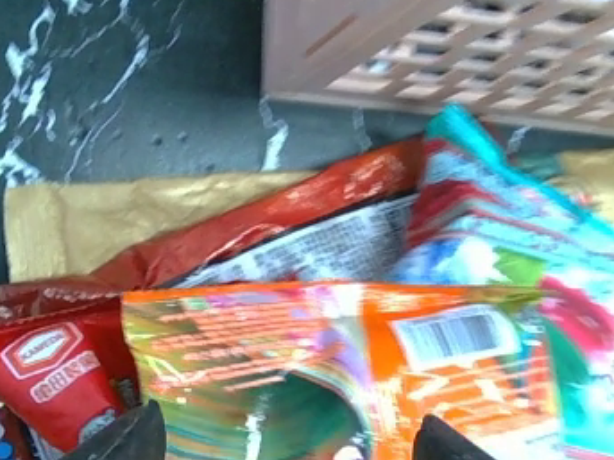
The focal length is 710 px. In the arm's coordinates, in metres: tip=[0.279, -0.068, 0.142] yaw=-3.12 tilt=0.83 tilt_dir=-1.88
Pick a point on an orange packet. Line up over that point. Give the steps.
Orange packet: pixel (271, 348)
Spot straight below the gripper: (242, 396)
Error right in the picture ≈ 0.009 m
Error up in the picture ≈ 0.012 m
Picture right, in the arm's axes = (cos(yaw), sin(yaw)) = (cos(-3.12), sin(-3.12)) = (-1.000, -0.022)
Picture up, in the arm's axes = (-sin(yaw), cos(yaw)) = (0.022, -1.000)
Move = error right × picture right + error up × picture up = 0.009 × (-1.000, -0.022) + 0.012 × (0.022, -1.000) = (-0.009, -0.012) m
New position = tip + move = (0.279, -0.068) + (-0.009, -0.012) = (0.270, -0.080) m
Distance to move = √((-0.009)² + (-0.012)²) = 0.015 m
Lined up to begin with (within 0.02 m)? 0.015 < 0.02, so yes
